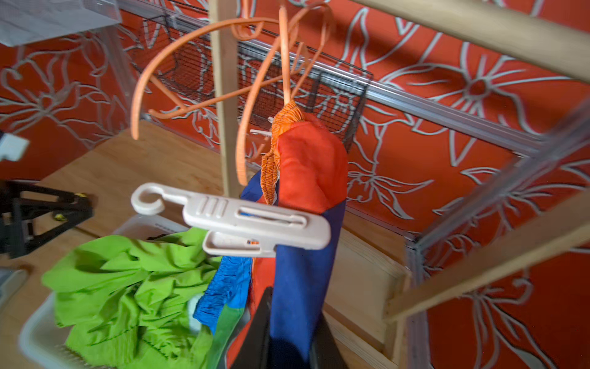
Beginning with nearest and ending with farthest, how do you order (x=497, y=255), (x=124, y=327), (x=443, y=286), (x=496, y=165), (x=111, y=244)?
(x=497, y=255) < (x=124, y=327) < (x=443, y=286) < (x=111, y=244) < (x=496, y=165)

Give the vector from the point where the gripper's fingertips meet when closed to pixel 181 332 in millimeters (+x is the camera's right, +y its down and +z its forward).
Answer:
(-191, 202, 271)

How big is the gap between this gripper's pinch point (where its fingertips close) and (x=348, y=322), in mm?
517

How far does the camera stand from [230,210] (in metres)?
0.081

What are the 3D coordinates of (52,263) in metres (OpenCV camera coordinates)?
(-0.564, 0.186, 0.491)

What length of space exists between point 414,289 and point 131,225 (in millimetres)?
666

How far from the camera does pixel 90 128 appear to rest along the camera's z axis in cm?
74.1

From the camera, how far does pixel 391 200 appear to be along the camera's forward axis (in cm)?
70.0

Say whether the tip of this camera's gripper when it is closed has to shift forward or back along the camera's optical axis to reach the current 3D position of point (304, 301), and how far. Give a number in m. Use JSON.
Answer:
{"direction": "back", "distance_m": 0.028}

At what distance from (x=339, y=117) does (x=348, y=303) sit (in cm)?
46.5

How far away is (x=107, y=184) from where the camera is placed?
2.126 feet

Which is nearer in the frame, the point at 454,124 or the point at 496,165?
the point at 454,124

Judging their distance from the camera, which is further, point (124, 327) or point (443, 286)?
point (443, 286)

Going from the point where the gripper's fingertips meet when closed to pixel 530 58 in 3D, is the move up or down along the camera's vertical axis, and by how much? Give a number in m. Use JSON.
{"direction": "up", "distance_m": 0.152}

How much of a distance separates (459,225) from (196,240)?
72.6 centimetres

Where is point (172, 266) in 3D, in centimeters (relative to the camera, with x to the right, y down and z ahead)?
(-22.2, 15.3, 39.4)

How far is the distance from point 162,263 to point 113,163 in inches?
20.22

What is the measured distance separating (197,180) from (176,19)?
0.436 m

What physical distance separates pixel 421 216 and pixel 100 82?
1.185 m

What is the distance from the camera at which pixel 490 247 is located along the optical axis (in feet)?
1.042

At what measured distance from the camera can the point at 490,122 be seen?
450mm

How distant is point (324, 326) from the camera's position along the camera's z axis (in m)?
0.065

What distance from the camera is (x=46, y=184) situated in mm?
614

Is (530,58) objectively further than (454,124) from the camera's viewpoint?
No

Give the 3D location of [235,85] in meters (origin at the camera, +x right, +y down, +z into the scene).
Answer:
(-0.104, -0.172, 0.405)

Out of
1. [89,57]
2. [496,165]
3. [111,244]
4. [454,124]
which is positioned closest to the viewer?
[111,244]

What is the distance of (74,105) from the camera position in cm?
67.4
